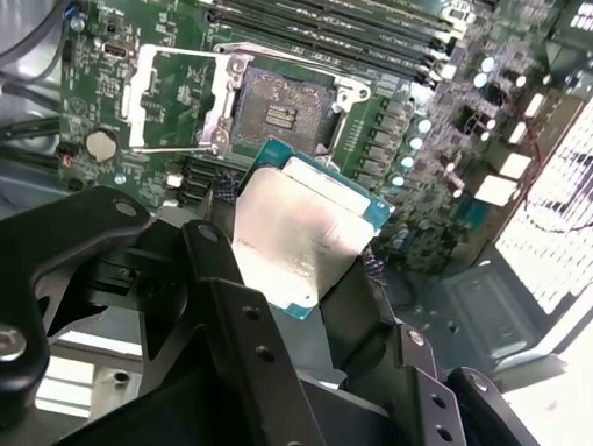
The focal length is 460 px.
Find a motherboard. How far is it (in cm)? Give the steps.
Pixel: (391, 87)
Edge pixels: (61, 133), (498, 133)
Span in the image = 498 − 61 = 437 px
Actual span ≈ 29.5 cm
Depth = focal length × actual span ÷ span in the image = 460 × 29.5 ÷ 437 = 31.1 cm
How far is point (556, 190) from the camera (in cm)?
26.9
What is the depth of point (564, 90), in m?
0.271
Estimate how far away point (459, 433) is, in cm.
8.6
